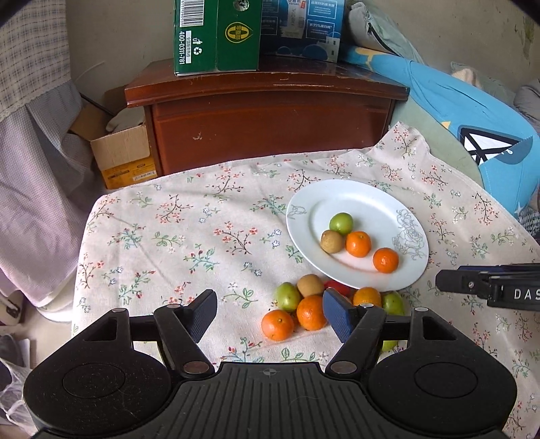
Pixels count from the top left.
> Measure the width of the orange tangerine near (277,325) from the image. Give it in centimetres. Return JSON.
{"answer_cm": 3.1}
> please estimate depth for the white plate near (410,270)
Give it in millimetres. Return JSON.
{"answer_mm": 274}
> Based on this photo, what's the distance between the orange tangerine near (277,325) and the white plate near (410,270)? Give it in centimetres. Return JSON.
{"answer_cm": 17.9}
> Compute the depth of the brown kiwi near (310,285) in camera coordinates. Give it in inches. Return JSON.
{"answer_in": 9.6}
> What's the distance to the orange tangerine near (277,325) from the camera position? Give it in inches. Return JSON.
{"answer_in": 8.4}
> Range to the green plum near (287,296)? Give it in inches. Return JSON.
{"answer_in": 9.4}
